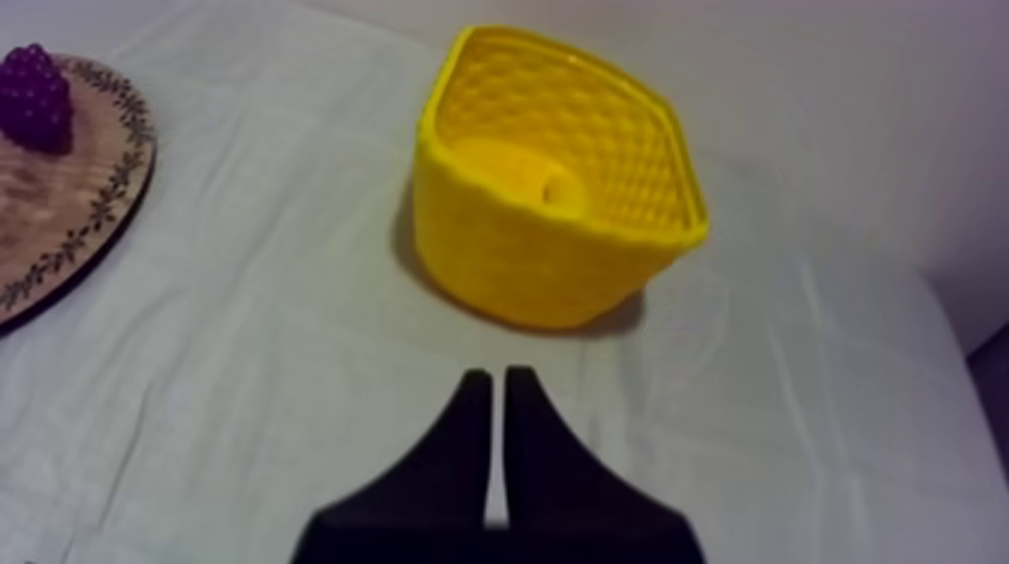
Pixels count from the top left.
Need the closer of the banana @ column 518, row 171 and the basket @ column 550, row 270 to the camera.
the basket
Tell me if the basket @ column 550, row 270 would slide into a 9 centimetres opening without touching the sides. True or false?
false
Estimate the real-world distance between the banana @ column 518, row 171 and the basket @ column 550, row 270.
17.6 centimetres
